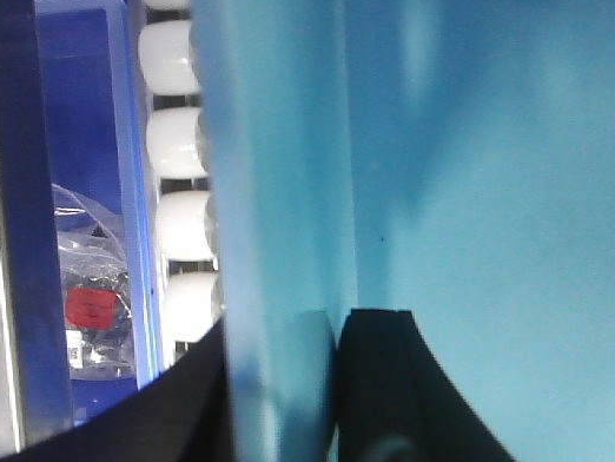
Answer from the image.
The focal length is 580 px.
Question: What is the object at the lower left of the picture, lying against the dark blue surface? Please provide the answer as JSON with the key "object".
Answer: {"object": "clear plastic packaging with a red patch on it"}

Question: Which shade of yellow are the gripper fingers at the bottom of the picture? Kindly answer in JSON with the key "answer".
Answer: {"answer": "The gripper fingers are not yellow; they are black."}

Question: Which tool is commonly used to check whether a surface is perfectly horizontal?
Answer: A spirit level is commonly used to check whether a surface is horizontal.

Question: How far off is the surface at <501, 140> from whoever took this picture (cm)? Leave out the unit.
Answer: 17.7

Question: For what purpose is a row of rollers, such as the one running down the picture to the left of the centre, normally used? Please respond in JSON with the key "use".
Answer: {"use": "allowing items to be moved along smoothly by rolling"}

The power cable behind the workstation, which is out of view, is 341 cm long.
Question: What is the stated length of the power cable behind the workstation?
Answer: The power cable is stated to be 341 cm long.

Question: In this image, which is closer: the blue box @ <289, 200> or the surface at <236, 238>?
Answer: surface at <236, 238>

